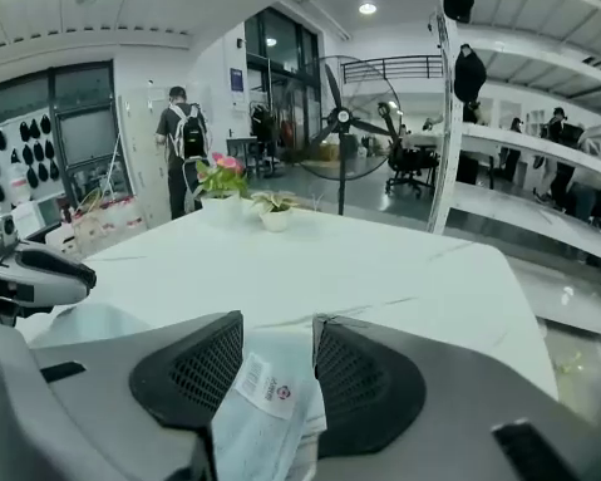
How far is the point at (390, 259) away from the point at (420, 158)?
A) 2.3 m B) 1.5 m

A

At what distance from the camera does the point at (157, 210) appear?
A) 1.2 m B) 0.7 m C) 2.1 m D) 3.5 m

C

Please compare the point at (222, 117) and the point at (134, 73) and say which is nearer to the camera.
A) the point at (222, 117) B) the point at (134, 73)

B

